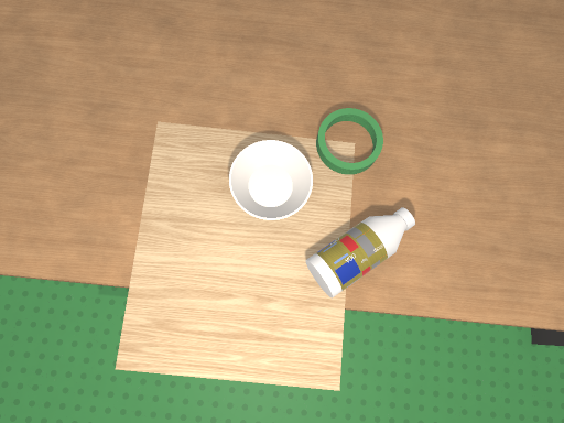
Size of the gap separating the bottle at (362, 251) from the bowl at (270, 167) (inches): 2.4 in
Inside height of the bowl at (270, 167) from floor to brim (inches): 1.2 in
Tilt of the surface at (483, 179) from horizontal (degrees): 0 degrees
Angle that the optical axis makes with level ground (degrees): 76 degrees
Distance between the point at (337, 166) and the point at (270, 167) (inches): 3.8 in
